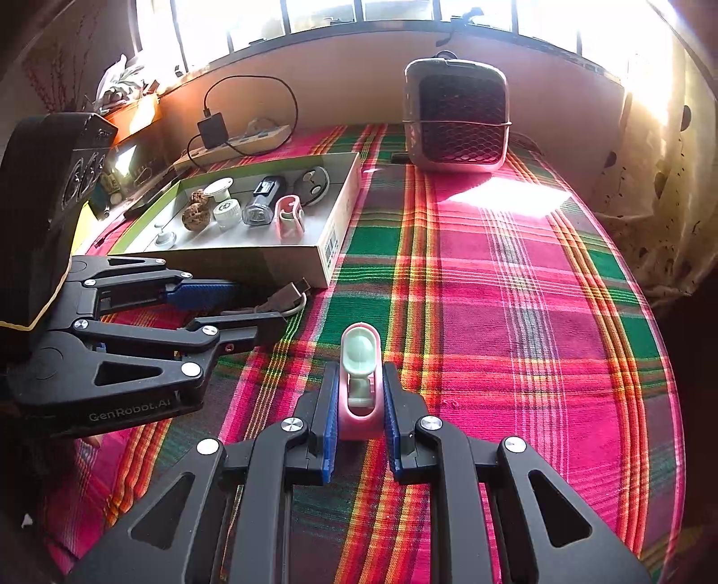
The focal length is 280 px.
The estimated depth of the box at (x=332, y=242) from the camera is 7 inches.
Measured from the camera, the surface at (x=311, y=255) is 6 inches away.
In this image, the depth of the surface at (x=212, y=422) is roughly 5 inches.
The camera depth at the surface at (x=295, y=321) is 6 inches.
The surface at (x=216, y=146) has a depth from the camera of 17 inches.
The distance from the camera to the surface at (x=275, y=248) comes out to 6 inches.
